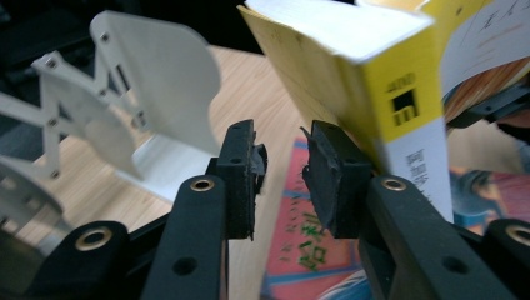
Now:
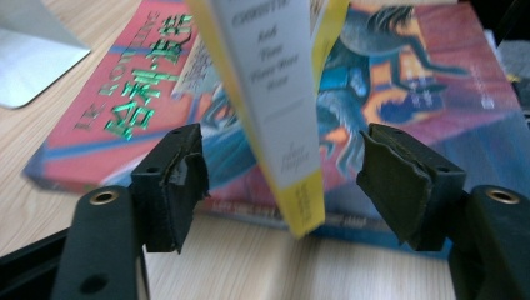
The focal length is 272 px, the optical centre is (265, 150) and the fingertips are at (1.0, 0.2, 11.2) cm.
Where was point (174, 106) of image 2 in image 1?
[338, 248]
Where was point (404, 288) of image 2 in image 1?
out of view
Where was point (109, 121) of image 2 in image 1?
[300, 256]
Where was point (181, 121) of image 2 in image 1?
[347, 261]
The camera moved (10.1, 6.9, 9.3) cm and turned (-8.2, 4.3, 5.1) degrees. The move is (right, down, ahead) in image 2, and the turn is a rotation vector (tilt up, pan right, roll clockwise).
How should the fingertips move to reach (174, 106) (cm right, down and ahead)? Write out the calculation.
Match in image 1: (338, 248)
Lens distortion: small
Without the rotation = (338, 248) rotated by (8.2, -4.3, -5.1) degrees = (320, 199)
Disparity in x = 320 − 174 = 146 px
Pixels from centre = 320 − 265 = 55 px
Depth = (focal length × move right − pixels from centre × move ahead) / disparity = (272 × 10.1 − 55 × 9.3) / 146 = (2747.2 − 511.5) / 146 = 2235.7 / 146 = 15.3 cm
Right of the camera = (x − centre x) × depth / focal length = (174 − 265) × 15.3 / 272 = -5.1 cm
Down from the camera = (y − centre y) × depth / focal length = (106 − 150) × 15.3 / 272 = -2.5 cm
From the fingertips = (right, down, depth) − fingertips = (-5.1, -2.5, 15.3) − (1.0, 0.2, 11.2) = (-6.1, -2.7, 4.1) cm
Is that point where the fingertips would close? no
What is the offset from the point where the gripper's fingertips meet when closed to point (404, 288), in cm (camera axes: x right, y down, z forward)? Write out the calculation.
Match in image 1: out of view, so can't triangulate
Depth by eye ≈ 13.9 cm
Right of the camera = (x − centre x) × depth / focal length = (404 − 265) × 13.9 / 272 = 7.1 cm
Down from the camera = (y − centre y) × depth / focal length = (288 − 150) × 13.9 / 272 = 7.1 cm
From the fingertips = (right, down, depth) − fingertips = (7.1, 7.1, 13.9) − (1.0, 0.2, 11.2) = (6.1, 6.9, 2.7) cm
Is that point where the fingertips would close? no
